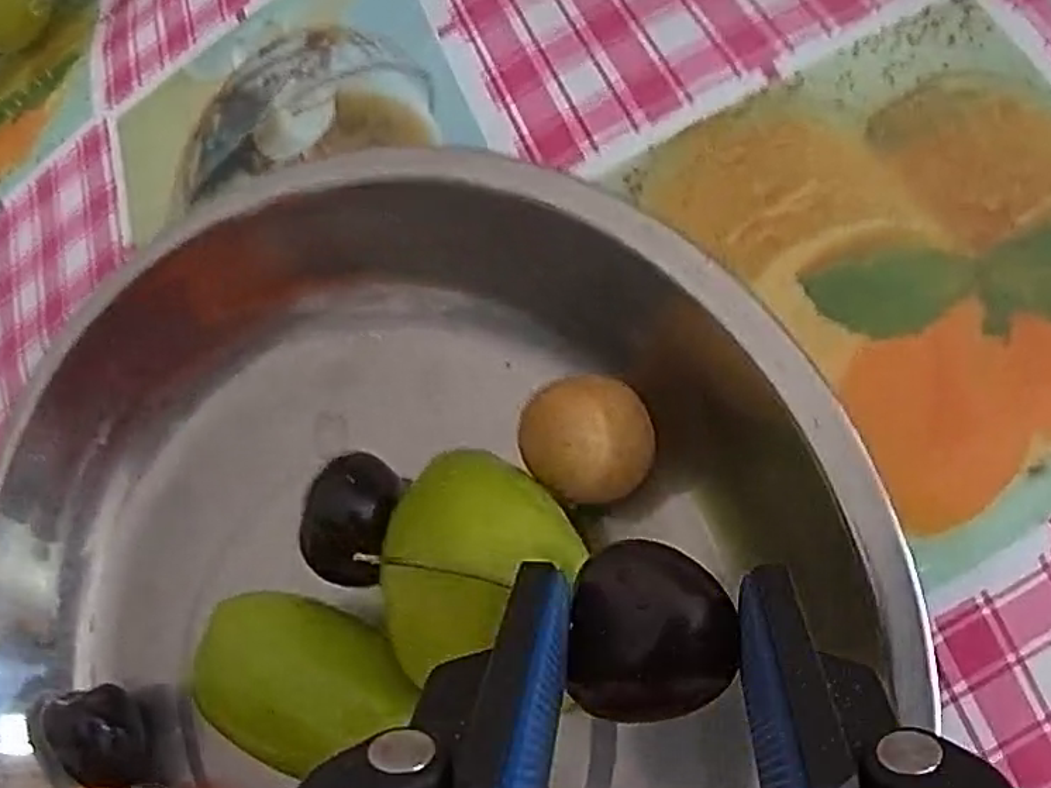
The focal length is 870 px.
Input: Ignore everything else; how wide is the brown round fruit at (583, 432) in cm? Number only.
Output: 2.5
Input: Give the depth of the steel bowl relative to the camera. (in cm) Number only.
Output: 19.6
